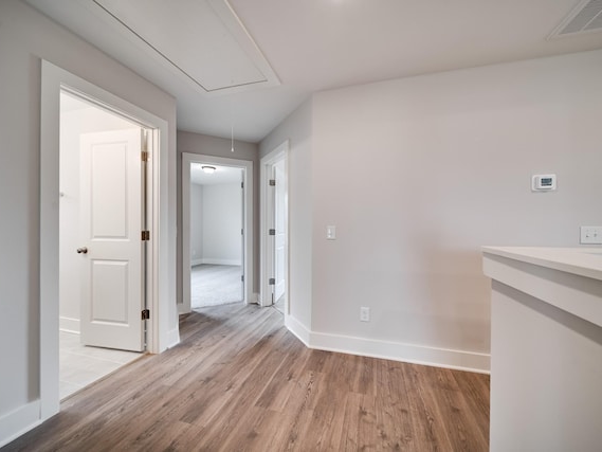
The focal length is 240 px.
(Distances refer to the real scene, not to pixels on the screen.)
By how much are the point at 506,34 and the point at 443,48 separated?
0.36 meters

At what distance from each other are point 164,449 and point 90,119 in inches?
111

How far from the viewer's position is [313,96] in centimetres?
227

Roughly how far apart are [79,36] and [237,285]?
13.2 feet

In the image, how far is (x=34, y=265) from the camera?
4.67 feet

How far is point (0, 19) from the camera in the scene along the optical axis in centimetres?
126

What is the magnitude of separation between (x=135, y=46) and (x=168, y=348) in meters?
2.45

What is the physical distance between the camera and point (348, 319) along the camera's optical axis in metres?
2.19

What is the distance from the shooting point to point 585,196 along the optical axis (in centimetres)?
168

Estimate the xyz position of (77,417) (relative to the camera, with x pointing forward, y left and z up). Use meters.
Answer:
(1.46, 1.33, -1.15)

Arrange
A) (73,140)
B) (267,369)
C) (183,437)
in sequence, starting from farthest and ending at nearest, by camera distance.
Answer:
(73,140), (267,369), (183,437)

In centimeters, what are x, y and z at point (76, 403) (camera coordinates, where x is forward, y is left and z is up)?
(158, 144, -115)

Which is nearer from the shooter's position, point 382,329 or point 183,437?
point 183,437

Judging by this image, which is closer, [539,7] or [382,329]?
[539,7]

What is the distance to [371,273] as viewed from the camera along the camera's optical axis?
2124mm

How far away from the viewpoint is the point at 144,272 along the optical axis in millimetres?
2200

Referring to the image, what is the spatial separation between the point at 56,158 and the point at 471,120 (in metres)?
2.95

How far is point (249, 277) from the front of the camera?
359 cm

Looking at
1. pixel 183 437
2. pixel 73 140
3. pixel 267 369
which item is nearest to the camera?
pixel 183 437

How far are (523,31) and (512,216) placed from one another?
48.6 inches

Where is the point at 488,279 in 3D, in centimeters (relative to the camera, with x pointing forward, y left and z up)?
(186, -149, -43)

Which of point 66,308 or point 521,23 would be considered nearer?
point 521,23

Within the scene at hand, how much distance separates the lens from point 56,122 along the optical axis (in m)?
1.52
